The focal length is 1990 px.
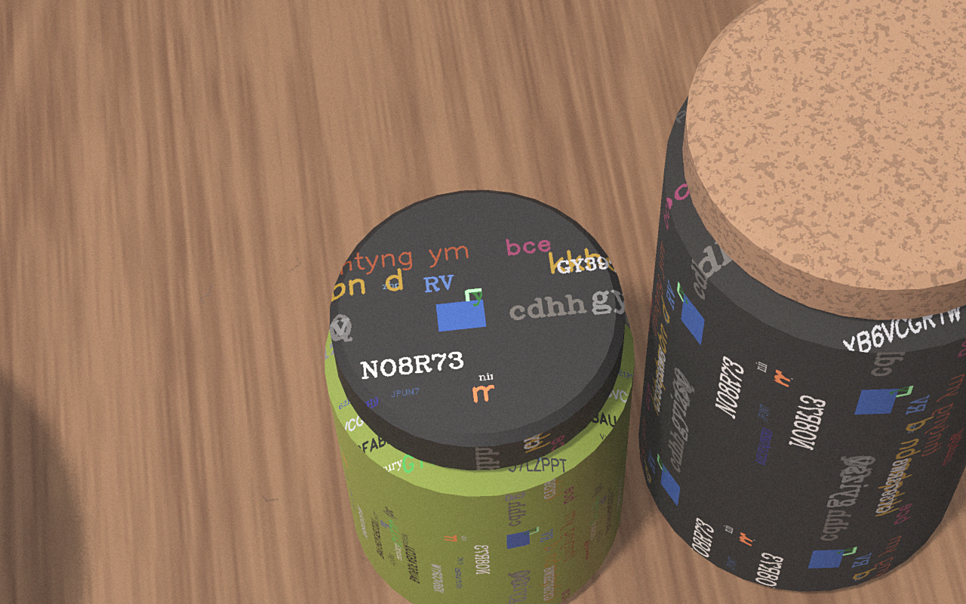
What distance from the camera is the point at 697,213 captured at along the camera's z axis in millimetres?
388

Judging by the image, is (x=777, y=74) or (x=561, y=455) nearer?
(x=777, y=74)

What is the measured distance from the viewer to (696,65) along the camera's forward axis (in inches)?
22.33

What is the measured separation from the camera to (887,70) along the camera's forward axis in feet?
1.262

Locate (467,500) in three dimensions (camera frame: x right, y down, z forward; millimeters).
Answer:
(-3, 41, 417)

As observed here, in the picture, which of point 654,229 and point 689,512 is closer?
point 689,512

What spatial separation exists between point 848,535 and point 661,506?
0.054 metres

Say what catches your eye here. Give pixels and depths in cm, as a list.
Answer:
- jar (813, 293): 36.9 cm

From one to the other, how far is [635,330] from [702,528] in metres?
0.071

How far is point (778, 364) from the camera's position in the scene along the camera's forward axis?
0.390 meters

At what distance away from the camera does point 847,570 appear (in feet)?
1.545

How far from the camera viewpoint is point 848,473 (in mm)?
423

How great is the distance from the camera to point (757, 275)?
37.6 centimetres

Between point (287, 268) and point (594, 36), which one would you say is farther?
point (594, 36)

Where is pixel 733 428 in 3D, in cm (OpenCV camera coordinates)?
(5.3, 2.7, 42.3)

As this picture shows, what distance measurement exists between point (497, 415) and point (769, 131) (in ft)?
0.260

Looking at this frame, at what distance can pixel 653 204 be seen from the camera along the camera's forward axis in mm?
544
